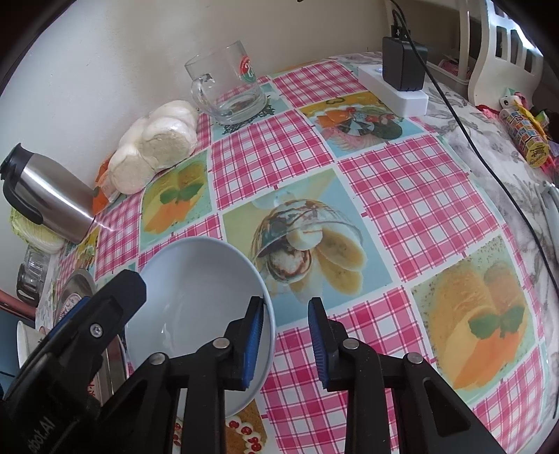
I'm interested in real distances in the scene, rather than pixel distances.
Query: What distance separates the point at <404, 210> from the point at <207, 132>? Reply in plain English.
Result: The straight-line distance between the point at <404, 210> and the point at <207, 132> is 287 mm.
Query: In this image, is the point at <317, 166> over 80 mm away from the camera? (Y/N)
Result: Y.
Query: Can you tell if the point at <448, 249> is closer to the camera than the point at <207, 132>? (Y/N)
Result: Y.
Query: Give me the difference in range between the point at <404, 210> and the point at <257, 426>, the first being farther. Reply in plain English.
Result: From the camera, the point at <404, 210> is more distant than the point at <257, 426> by 35 mm.
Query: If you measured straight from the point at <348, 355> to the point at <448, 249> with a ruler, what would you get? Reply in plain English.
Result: The vector from the point at <348, 355> to the point at <448, 249> has a length of 129 mm.
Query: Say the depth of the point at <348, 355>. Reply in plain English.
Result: The point at <348, 355> is at a depth of 66 mm.
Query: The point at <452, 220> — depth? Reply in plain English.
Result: The photo places the point at <452, 220> at a depth of 139 mm.
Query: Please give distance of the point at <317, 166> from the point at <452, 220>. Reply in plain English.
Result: Between the point at <317, 166> and the point at <452, 220>, the distance is 135 mm.
